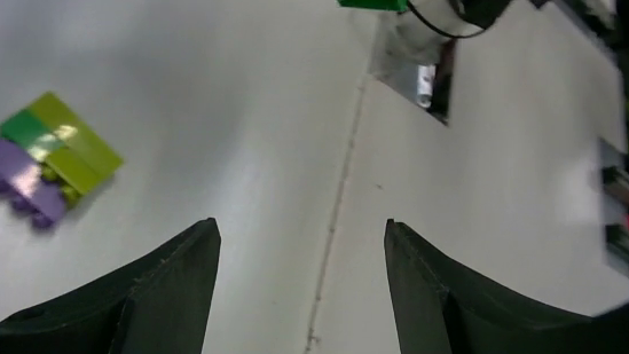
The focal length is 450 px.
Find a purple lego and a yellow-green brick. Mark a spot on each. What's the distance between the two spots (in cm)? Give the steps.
Purple lego: at (12, 171), depth: about 26.0 cm
Yellow-green brick: at (49, 110), depth: about 28.0 cm
Gap across the image: about 4.0 cm
Depth gap = 28.0 - 26.0 = 2.0 cm
Total distance = sqrt(gap across the image^2 + depth gap^2) = sqrt(4.0^2 + 2.0^2) = 4.5 cm
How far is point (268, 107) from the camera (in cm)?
41.2
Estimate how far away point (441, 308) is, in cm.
8.4
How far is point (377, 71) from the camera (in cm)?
50.3
